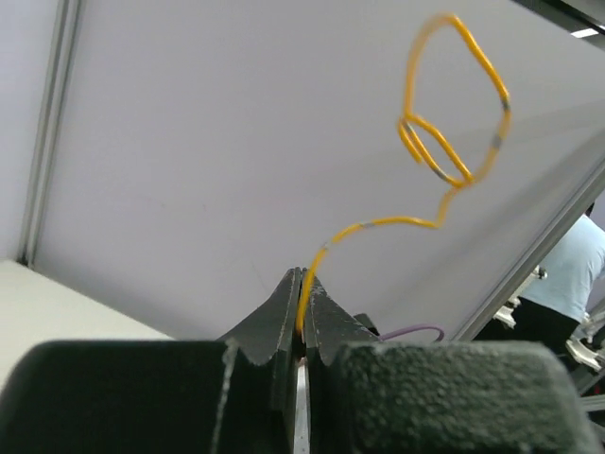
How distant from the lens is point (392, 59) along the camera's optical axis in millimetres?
645

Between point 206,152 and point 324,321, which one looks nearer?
point 324,321

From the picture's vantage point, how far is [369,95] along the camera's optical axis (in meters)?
0.68

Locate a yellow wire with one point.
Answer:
(395, 220)

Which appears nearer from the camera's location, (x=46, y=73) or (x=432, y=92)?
(x=432, y=92)

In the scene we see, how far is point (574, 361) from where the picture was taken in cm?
201.2

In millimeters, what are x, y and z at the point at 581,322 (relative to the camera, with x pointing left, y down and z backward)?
(-1582, 509, -2096)

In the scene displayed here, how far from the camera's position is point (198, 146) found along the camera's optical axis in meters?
0.77

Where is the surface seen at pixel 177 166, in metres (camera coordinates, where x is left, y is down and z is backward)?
(0.274, -0.141, -0.793)

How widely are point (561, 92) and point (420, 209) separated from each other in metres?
0.30

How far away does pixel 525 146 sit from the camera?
664 mm

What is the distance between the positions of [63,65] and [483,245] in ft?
3.02

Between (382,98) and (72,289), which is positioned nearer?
(382,98)

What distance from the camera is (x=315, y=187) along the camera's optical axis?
76.4 cm

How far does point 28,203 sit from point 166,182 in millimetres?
343

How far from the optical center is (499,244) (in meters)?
0.75

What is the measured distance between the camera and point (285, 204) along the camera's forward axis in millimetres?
789

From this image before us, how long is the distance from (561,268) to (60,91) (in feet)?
8.21
